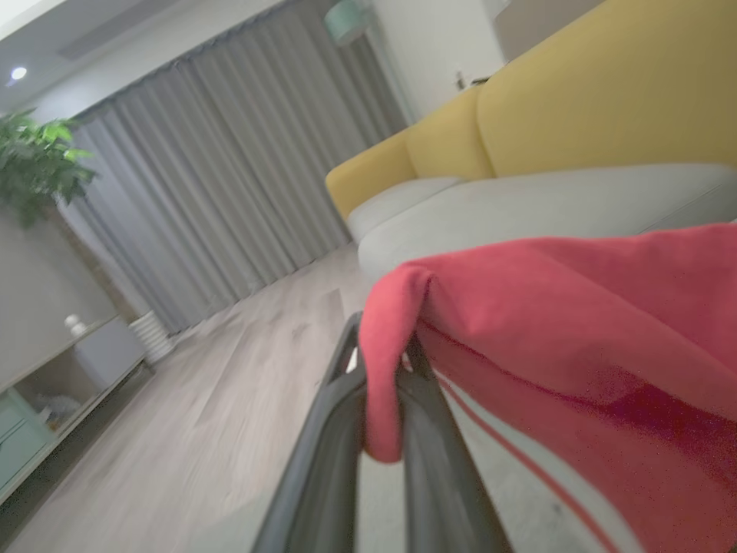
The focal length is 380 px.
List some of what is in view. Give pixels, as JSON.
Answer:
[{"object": "red fabric", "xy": [576, 322]}]

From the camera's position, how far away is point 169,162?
10.995ft

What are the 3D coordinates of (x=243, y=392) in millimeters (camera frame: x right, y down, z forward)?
(-534, 501, 1597)

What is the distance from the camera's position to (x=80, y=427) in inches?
90.37

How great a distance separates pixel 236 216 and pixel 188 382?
183.4cm

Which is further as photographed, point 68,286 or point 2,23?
point 68,286

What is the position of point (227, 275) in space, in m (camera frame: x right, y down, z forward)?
(-1.342, -0.008, 3.616)

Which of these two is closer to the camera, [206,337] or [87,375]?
[87,375]

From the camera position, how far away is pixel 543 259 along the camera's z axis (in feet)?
0.36

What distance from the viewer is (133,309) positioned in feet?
10.49

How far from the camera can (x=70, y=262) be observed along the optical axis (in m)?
2.87

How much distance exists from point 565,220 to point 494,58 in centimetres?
146.0

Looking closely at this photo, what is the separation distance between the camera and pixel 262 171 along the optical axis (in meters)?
3.48

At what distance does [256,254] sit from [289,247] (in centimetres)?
31.7

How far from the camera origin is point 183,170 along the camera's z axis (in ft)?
11.09

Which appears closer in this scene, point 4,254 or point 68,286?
point 4,254

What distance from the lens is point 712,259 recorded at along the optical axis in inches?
4.48

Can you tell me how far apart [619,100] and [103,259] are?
379.5cm
